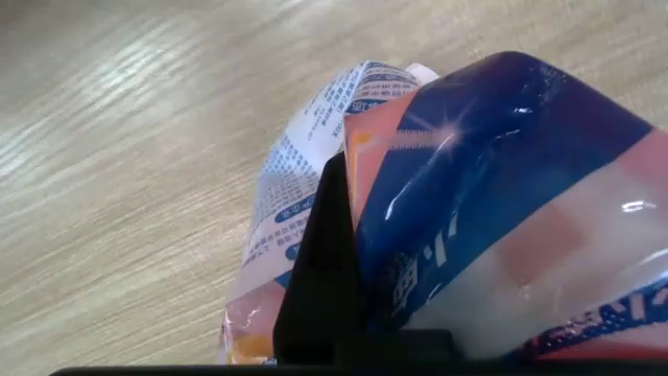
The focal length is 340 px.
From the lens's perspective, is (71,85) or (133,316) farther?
(133,316)

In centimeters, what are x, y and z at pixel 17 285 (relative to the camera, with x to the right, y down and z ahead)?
(-21.8, 7.1, 23.2)

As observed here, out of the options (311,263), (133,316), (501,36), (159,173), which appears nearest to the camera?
(311,263)

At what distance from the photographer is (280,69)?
17.7 cm

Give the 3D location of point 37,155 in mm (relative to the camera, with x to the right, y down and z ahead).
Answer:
(-175, -16, 198)

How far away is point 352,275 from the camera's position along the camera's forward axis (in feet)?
0.24

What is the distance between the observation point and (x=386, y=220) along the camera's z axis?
0.08 m

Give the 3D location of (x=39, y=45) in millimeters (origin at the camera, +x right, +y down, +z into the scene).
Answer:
(-155, -72, 177)

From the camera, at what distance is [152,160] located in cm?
19.6

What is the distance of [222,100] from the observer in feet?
0.60

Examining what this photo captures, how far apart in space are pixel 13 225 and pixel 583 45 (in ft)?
1.14

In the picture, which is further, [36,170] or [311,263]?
[36,170]

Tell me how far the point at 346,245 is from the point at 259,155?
124mm

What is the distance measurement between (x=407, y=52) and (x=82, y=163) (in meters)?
0.20

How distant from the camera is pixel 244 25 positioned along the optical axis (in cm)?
17.0

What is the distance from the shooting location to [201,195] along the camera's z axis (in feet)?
0.67

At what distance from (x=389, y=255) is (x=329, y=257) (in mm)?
14

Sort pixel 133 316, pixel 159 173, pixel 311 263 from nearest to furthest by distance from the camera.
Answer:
pixel 311 263 < pixel 159 173 < pixel 133 316

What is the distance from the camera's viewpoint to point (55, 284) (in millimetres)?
230

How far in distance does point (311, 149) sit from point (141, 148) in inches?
4.64

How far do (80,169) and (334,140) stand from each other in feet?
0.55

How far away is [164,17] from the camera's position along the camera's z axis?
170 mm
